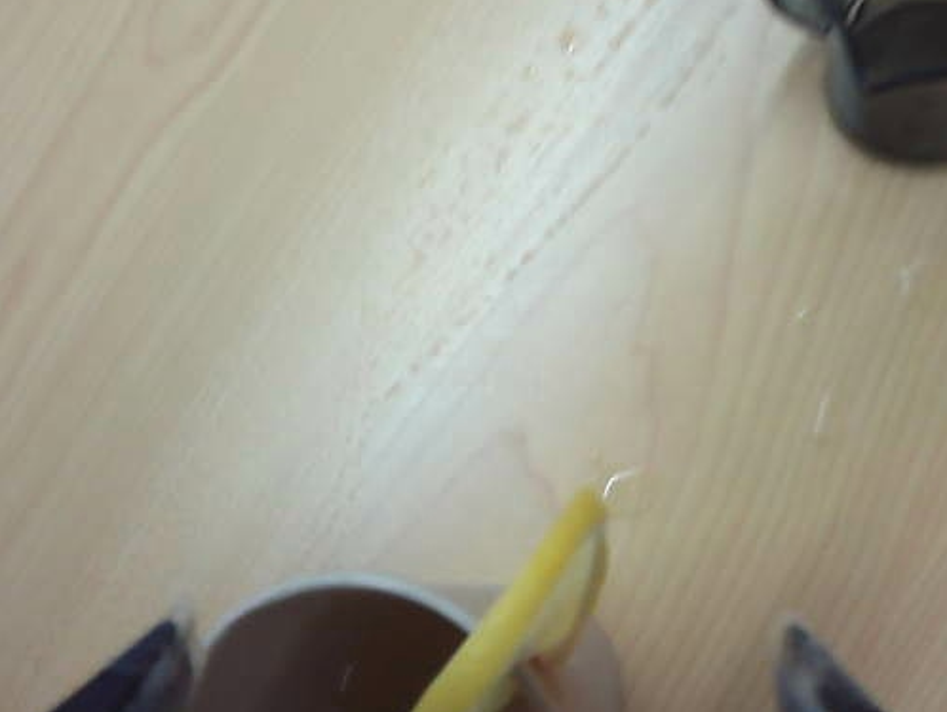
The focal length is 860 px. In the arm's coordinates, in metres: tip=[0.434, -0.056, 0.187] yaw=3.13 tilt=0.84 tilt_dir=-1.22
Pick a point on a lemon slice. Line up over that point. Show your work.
Lemon slice: pixel (502, 642)
Going straight down, the gripper lands at: (720, 598)
Offset right in the image ~ -0.006 m
Offset up in the image ~ -0.001 m
Image right, in the arm's axes = (cos(yaw), sin(yaw)) = (cos(3.13), sin(3.13)) = (-1.000, 0.012)
Image up, in the arm's axes = (-sin(yaw), cos(yaw)) = (-0.012, -1.000)
Move = offset right * image right + offset up * image up = -0.006 * (-1.000, 0.012) + (-0.001) * (-0.012, -1.000) = (0.006, 0.001) m
New position = tip + move = (0.434, -0.056) + (0.006, 0.001) = (0.440, -0.055) m
Length of the move = sqrt(0.006**2 + 0.001**2) = 0.006 m
Lined up before the move (within 0.02 m)? 0.006 < 0.02, so yes
